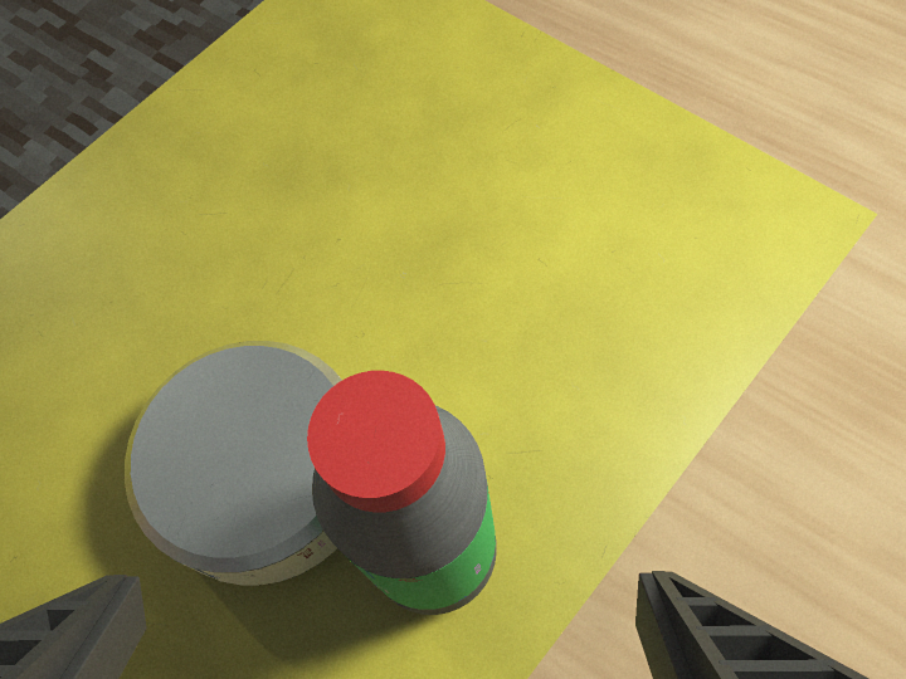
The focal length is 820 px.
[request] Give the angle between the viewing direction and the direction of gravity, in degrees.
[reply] 26
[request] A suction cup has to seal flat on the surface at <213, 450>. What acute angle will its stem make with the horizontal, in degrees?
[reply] 90
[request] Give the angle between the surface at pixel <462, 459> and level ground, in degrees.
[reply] 68
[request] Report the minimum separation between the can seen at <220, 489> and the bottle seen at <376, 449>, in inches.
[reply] 0.2
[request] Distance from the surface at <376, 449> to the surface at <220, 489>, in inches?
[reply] 4.7
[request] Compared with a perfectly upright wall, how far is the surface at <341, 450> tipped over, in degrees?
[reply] 90
